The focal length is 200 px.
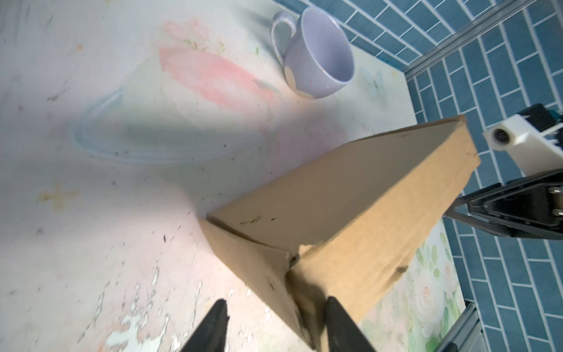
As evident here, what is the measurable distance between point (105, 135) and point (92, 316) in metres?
0.156

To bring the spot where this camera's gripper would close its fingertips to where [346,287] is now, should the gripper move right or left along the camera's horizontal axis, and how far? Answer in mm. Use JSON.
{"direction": "right", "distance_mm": 35}

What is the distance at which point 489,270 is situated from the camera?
1.863ft

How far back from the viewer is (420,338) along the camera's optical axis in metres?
0.422

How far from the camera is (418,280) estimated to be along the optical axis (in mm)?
462

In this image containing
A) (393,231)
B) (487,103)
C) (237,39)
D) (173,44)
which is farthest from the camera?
(487,103)

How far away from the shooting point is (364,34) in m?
0.529

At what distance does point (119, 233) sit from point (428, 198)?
272mm

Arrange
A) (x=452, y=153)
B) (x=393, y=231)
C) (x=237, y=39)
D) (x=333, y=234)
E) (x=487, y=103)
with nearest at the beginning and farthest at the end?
(x=333, y=234) < (x=393, y=231) < (x=452, y=153) < (x=237, y=39) < (x=487, y=103)

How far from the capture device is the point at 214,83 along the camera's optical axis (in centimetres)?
27.3

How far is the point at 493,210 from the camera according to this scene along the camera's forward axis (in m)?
0.252

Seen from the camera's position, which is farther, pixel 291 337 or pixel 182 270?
pixel 291 337

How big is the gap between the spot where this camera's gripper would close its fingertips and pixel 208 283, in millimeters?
156

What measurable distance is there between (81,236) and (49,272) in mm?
31

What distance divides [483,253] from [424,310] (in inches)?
11.98

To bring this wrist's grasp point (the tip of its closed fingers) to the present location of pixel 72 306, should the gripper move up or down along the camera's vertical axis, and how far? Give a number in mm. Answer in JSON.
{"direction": "down", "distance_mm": 42}

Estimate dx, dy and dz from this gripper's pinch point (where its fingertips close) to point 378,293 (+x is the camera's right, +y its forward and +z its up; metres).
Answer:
(0.058, 0.015, -0.005)

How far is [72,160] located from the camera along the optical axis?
7.17 inches

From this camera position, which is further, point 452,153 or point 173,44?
point 173,44

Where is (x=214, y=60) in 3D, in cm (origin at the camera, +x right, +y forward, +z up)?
(-8.6, 28.0, 17.1)

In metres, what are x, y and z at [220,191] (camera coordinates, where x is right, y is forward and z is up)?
(-0.069, 0.249, -0.004)

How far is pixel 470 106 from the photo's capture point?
602mm

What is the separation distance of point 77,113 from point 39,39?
0.233 feet

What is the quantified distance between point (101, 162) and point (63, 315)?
0.126 metres

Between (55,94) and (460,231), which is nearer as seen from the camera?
(55,94)

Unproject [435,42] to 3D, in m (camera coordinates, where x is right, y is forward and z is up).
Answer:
(0.491, 0.606, 0.420)

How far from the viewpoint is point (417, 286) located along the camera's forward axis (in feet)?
1.490
